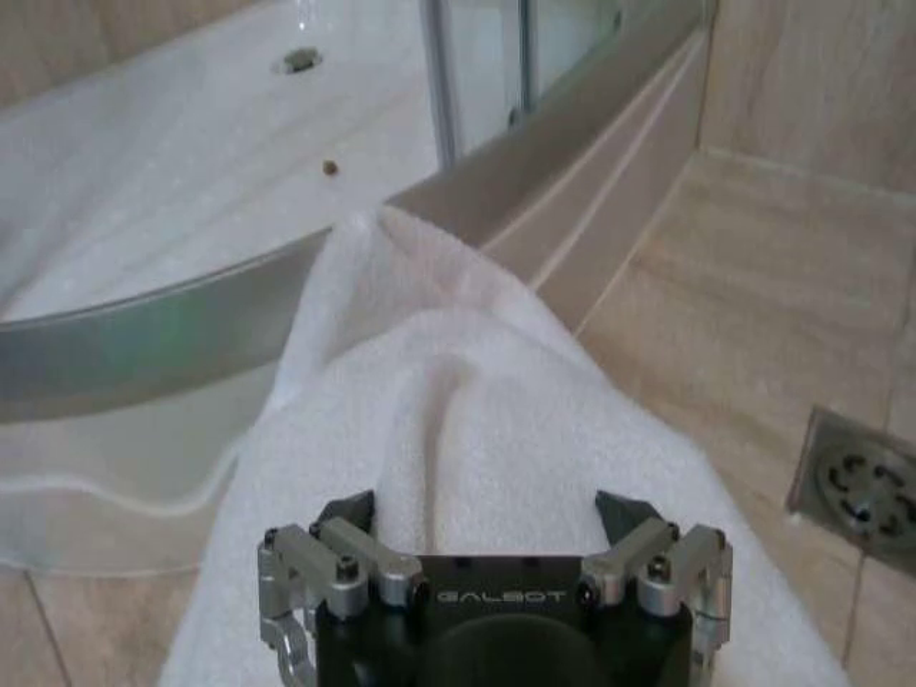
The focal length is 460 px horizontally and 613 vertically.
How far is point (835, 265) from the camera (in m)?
0.542
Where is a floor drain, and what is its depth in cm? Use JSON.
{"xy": [865, 478], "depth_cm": 39.9}
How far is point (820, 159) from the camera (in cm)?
60.6
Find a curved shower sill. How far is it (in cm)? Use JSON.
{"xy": [473, 172], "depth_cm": 37.2}
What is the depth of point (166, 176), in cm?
62.6
